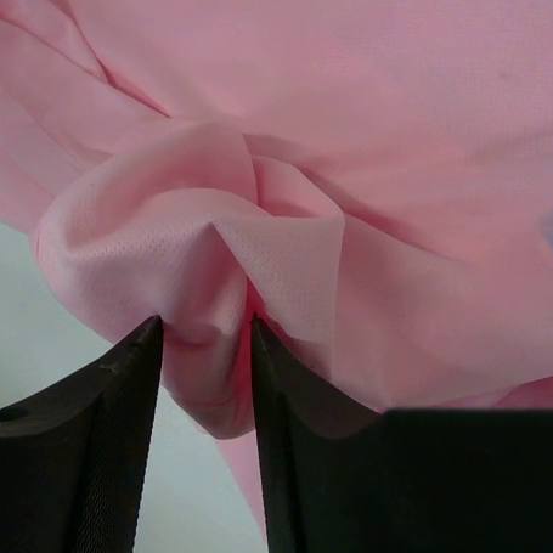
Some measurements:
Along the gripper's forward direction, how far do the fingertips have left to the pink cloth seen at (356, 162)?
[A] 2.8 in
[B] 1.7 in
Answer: [A] 2.8 in
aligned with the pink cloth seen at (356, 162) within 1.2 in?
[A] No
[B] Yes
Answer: [A] No
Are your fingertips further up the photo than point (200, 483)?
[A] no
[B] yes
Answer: [B] yes
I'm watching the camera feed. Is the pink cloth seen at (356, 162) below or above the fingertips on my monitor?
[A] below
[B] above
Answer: [B] above
